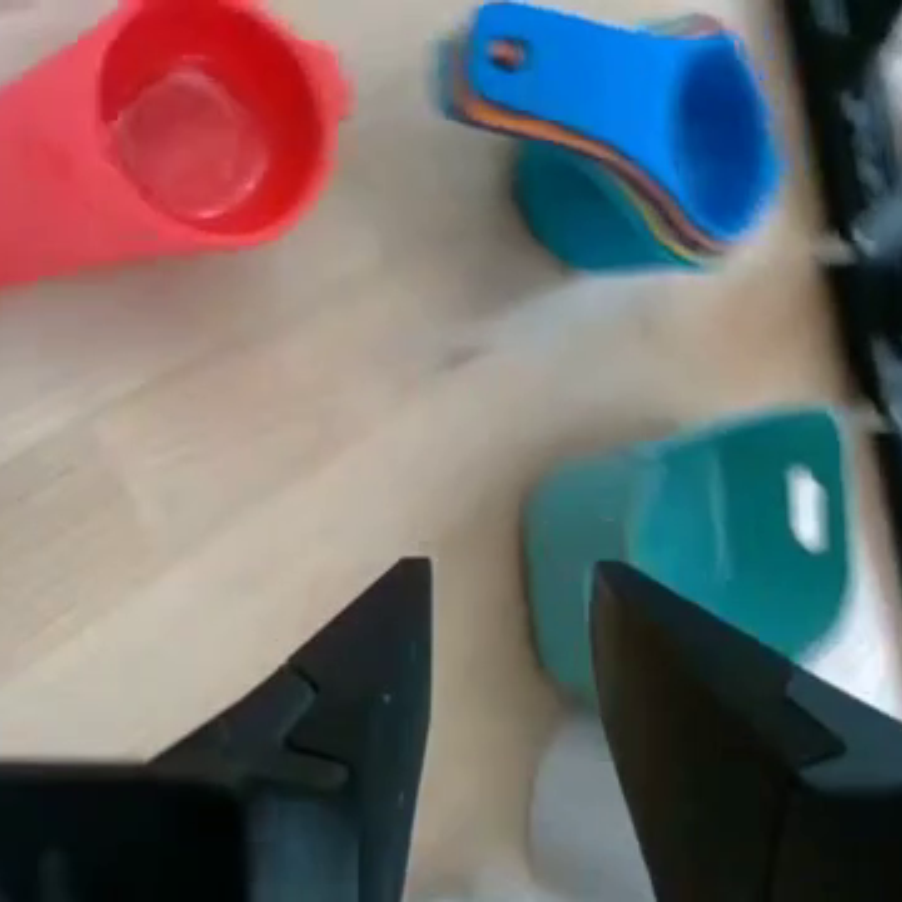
In gripper coordinates, how is the red measuring cup at pixel <179, 126> offset from the fingertips? I need it in cm.
=> left by 7.4 cm; up by 6.1 cm; forward by 11.9 cm
i need the depth for the teal basket at pixel <702, 539>
I need it in cm.
=> 37.5 cm
You're trying to reach the teal basket at pixel <702, 539>. Move left or right?
=> right
